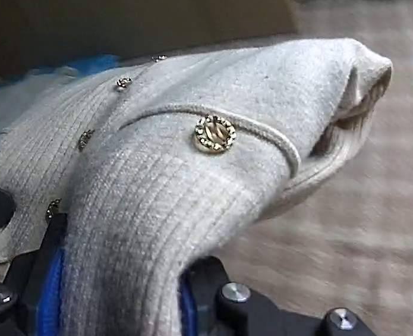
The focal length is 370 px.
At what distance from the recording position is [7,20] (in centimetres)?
56.4

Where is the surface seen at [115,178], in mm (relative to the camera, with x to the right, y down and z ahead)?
(-27, 3, 108)

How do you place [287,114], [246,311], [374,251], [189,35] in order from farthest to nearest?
[189,35] > [374,251] > [287,114] > [246,311]

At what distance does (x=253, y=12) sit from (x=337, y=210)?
0.258m

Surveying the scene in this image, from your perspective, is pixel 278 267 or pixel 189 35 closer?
pixel 278 267

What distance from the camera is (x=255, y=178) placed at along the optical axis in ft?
0.365

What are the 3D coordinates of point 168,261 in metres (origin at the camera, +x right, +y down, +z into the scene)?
(-0.009, 0.024, 0.092)

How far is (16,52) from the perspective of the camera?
62.0cm

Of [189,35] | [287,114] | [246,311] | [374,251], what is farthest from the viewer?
[189,35]

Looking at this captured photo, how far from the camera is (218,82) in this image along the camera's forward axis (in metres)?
0.130

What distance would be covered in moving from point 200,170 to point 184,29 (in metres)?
0.400

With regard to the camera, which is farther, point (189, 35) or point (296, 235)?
point (189, 35)

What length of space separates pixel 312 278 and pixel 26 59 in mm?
636

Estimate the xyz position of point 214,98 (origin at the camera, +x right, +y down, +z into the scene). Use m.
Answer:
(0.003, -0.023, 0.123)

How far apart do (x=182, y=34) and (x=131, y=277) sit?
0.430 meters

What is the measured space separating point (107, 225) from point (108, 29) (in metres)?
0.476

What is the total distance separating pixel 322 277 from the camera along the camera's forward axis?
250 millimetres

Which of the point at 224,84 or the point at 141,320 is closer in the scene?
the point at 141,320

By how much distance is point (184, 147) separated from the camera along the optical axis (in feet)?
0.367

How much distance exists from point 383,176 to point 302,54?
0.585 feet

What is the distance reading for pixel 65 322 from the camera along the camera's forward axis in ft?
0.303

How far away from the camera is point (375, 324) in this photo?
0.704 ft

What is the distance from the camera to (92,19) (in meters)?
0.499
